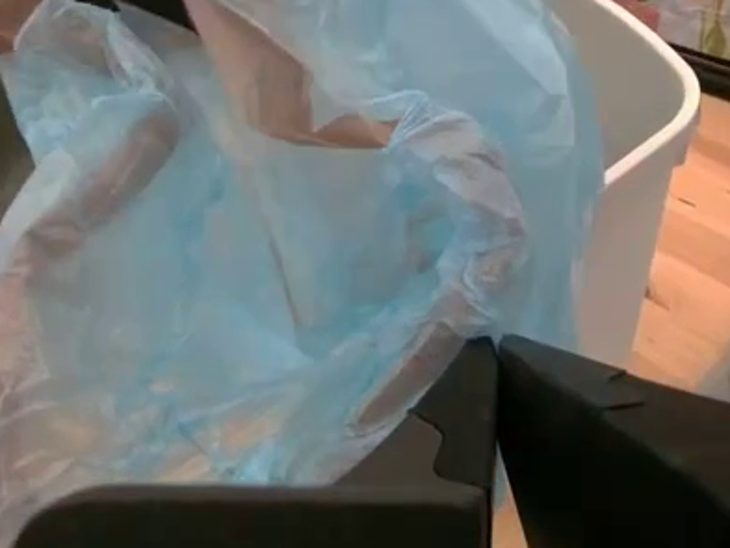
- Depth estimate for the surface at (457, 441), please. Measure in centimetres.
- ~6.7 cm.
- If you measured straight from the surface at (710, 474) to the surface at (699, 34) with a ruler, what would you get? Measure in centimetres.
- ~167.8 cm.
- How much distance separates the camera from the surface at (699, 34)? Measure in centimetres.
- ~138.0 cm.
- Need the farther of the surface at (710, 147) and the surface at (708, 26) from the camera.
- The surface at (708, 26).
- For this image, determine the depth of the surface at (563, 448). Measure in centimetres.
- ~6.3 cm.
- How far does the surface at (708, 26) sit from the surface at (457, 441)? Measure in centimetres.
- ~164.4 cm.
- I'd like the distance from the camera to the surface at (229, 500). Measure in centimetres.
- ~3.7 cm.
